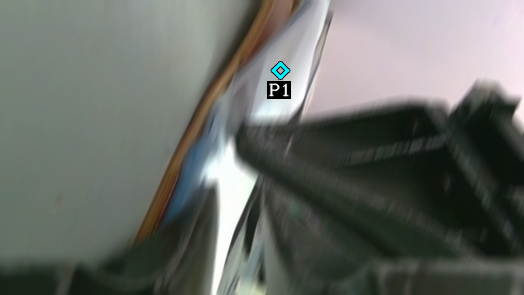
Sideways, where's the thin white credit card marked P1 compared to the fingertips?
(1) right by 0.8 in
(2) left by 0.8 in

(1) right by 0.8 in

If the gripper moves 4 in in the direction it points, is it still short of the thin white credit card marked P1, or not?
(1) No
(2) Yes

(1) No

